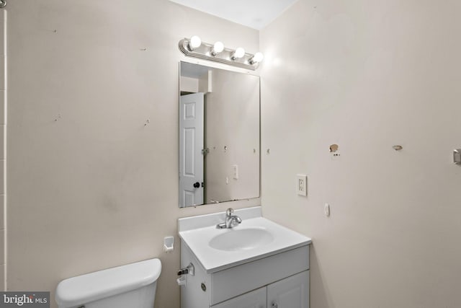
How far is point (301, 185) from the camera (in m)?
1.29
